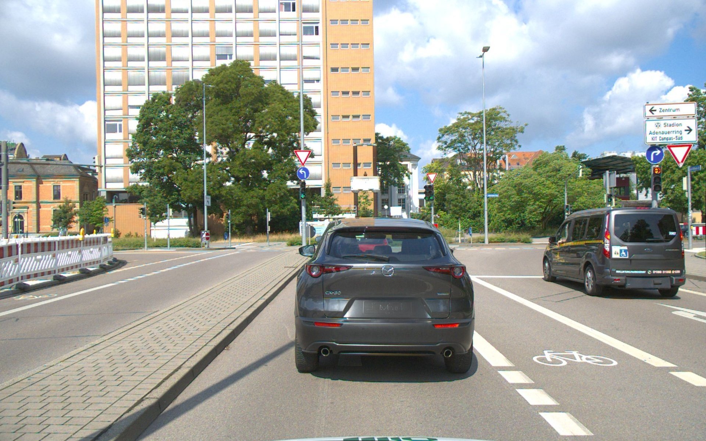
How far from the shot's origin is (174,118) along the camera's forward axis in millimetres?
63760

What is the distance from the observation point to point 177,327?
7.75 m

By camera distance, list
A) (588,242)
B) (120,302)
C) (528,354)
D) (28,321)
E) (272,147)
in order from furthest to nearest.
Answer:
1. (272,147)
2. (588,242)
3. (120,302)
4. (28,321)
5. (528,354)

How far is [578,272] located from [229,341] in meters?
9.15

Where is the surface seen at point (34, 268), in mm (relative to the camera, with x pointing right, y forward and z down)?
(-8276, 15155, 1259)

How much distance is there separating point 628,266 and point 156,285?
35.5 ft

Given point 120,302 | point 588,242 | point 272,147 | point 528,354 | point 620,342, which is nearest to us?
point 528,354

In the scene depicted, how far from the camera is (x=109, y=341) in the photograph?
685cm

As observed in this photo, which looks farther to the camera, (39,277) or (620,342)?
(39,277)

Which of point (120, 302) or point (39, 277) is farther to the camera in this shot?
point (39, 277)

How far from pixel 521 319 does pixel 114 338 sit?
5.90 metres

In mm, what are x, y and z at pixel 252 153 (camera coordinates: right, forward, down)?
(-11620, 64717, -6622)

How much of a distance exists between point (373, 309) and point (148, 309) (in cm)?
623

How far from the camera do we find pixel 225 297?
10777mm

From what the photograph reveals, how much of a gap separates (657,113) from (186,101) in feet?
195

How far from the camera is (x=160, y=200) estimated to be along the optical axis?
60147 millimetres

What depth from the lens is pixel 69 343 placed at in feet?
24.4

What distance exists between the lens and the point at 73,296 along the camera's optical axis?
13.1 metres

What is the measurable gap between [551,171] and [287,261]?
42768 mm

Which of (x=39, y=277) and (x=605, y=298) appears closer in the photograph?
(x=605, y=298)

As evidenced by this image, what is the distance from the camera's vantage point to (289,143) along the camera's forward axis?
74864mm

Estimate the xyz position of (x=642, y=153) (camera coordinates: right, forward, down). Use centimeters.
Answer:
(977, 2041, -209)

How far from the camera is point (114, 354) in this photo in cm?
616
